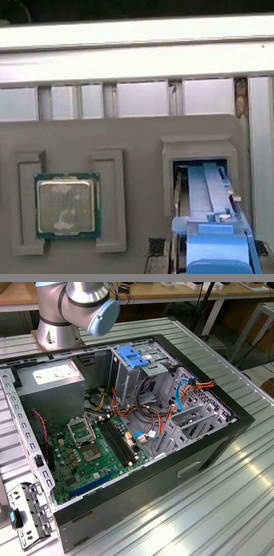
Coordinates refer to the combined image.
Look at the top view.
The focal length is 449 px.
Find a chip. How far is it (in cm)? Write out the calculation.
Location: (66, 206)
Endpoints: (35, 207), (100, 205)
Span in the image = √((100 − 35)² + (207 − 205)²) = 65 px
Actual span ≈ 3.7 cm
Distance = focal length × actual span / span in the image = 449 × 3.7 / 65 = 25.6 cm
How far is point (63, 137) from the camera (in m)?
0.263
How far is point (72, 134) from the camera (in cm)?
26.3
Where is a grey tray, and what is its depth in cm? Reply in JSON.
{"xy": [50, 143], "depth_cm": 26.3}
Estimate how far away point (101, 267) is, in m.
0.266
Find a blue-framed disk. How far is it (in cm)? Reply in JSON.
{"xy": [205, 192], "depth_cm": 18.4}
